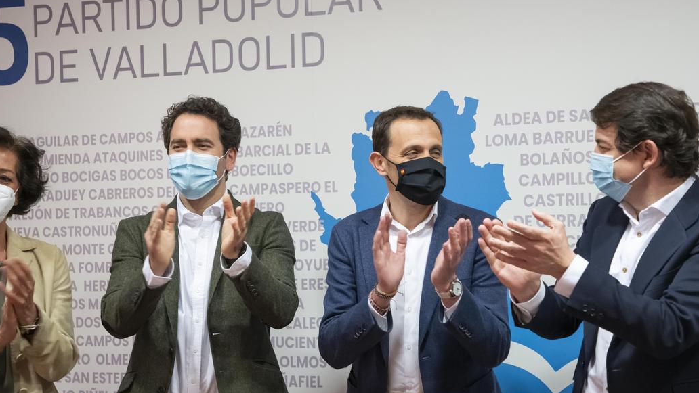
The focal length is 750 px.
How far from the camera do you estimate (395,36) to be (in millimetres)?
3767

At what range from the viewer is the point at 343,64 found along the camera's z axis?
3830 mm

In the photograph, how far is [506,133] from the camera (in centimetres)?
364

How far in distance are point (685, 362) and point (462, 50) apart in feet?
6.19

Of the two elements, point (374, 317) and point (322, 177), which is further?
point (322, 177)

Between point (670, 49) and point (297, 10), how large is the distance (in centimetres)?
182

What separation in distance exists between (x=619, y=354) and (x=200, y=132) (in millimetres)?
1808

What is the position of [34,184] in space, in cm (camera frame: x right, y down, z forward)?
(-135, -5, 321)

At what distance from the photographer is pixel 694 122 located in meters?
2.57

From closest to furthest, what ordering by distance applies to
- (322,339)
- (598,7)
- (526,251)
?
(526,251) < (322,339) < (598,7)

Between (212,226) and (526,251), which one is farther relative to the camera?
(212,226)

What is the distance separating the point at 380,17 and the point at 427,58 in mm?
323

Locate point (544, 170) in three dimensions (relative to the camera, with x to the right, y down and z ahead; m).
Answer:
(0.93, -0.12, 3.61)

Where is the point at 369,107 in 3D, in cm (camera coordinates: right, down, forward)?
(10, -45, 378)

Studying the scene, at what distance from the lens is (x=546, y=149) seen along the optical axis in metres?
3.61

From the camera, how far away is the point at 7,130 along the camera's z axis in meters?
3.20

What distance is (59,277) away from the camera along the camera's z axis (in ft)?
10.3

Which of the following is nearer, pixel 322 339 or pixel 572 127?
pixel 322 339

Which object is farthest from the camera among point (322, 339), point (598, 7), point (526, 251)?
point (598, 7)

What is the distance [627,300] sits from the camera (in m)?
2.24

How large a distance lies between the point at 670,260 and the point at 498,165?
1.34 meters

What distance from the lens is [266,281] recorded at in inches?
108

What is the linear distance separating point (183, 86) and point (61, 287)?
4.48 feet
